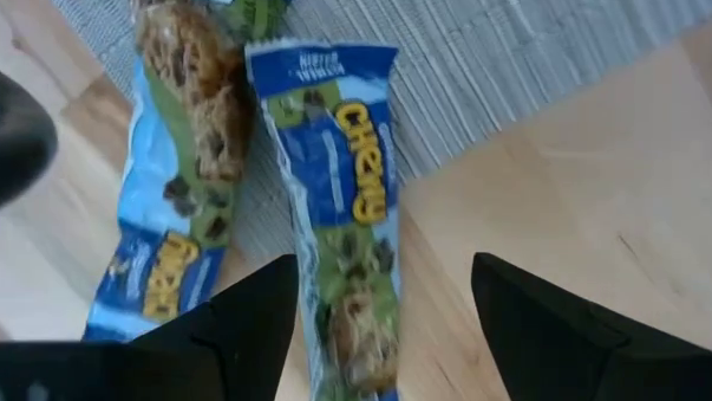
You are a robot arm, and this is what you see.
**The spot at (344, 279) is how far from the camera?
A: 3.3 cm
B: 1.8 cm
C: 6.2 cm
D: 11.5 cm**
D

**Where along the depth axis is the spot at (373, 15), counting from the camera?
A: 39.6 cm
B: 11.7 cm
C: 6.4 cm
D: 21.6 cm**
B

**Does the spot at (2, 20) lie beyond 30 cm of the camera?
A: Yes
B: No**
B

